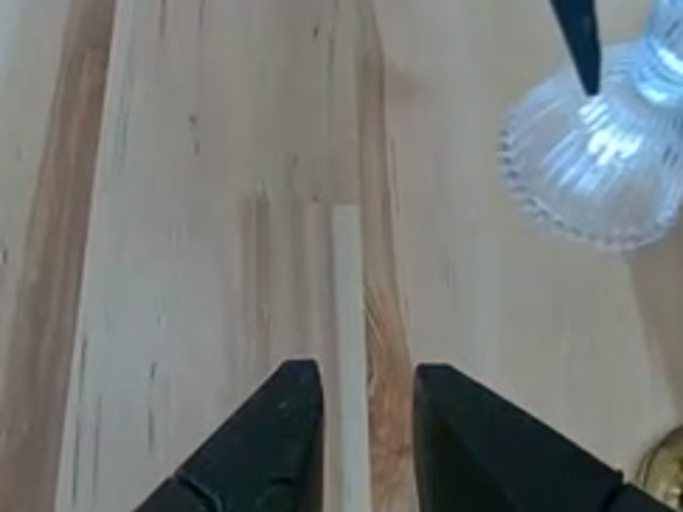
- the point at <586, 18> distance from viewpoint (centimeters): 26.4
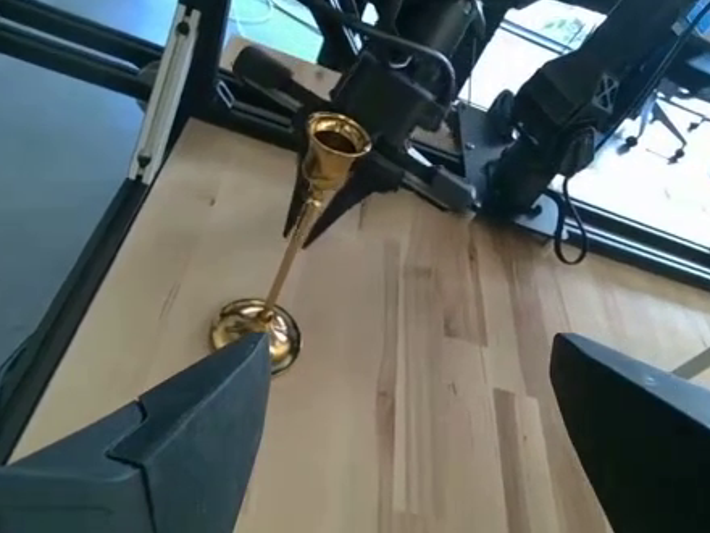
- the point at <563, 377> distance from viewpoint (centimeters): 10.0
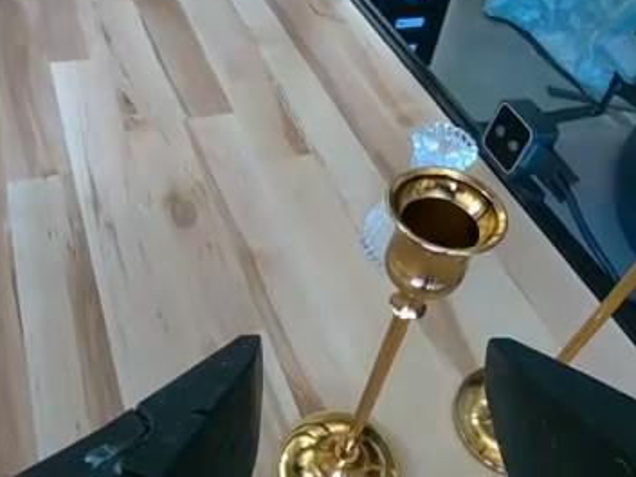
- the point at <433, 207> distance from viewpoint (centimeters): 16.7
